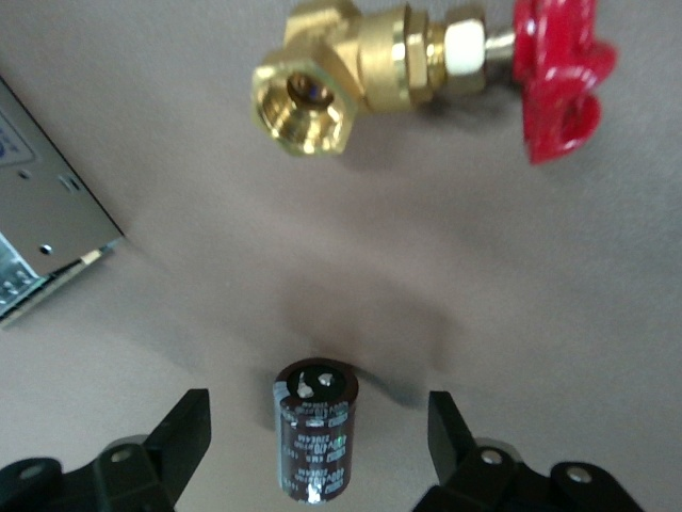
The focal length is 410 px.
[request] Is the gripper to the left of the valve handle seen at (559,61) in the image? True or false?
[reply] True.
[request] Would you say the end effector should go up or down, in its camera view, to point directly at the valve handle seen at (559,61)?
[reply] Up.
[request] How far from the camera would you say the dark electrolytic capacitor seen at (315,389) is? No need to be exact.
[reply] 0.15 metres.
